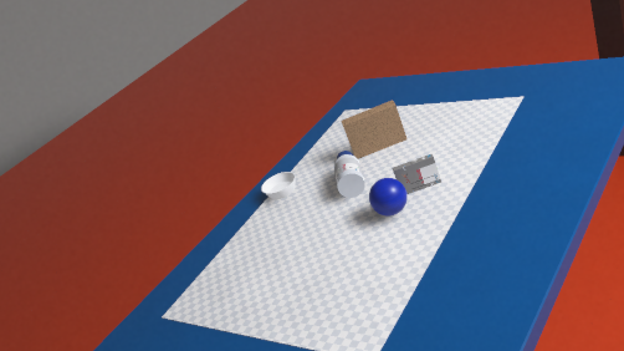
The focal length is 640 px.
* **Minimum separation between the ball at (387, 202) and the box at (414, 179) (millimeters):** 10 millimeters
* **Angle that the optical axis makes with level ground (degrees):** 28 degrees
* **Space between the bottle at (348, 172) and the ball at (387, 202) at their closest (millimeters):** 55 millimeters
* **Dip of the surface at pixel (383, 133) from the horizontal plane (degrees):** 90 degrees
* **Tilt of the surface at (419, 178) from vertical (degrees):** 0 degrees
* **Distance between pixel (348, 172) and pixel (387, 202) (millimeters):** 119 millimeters
